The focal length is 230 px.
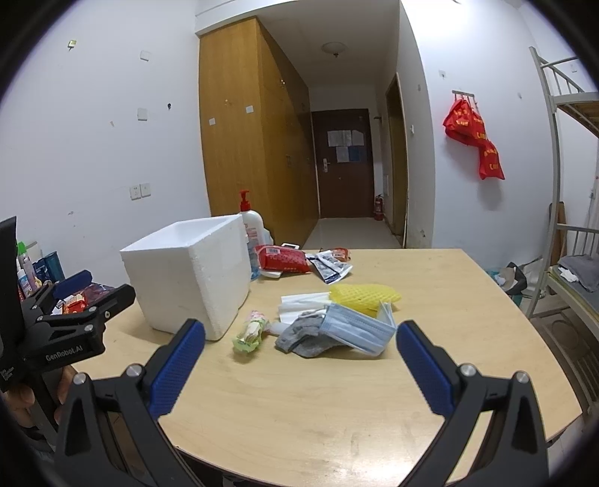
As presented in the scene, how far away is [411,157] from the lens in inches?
72.66

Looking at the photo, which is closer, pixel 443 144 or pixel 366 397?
pixel 366 397

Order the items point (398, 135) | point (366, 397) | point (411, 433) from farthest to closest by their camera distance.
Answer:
point (398, 135) → point (366, 397) → point (411, 433)

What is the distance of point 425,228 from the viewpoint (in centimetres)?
165.7

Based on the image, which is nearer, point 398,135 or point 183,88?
point 183,88

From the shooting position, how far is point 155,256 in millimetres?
281

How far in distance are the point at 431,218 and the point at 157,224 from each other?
1948mm

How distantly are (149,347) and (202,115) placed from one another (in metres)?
1.977

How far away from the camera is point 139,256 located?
28.8 centimetres

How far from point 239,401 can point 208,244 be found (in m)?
0.213

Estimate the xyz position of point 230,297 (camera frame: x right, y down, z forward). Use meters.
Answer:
(-0.116, 0.071, 0.369)

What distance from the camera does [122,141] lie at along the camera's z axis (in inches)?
36.29

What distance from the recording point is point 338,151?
376.9 centimetres

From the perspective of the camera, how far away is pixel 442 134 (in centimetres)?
120.6

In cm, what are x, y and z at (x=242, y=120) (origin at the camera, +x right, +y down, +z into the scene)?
(-46.1, -107.9, 156.5)

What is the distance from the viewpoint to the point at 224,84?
1459 mm

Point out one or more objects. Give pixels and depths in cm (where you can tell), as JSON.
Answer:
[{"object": "wooden table", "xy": [368, 406], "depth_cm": 20.2}, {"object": "red packet", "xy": [284, 258], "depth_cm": 50.9}, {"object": "pump bottle", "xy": [251, 228]}, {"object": "yellow foam net sleeve", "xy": [363, 294]}, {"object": "crumpled grey sock", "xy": [303, 339], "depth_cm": 29.7}]

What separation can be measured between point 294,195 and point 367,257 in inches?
82.01
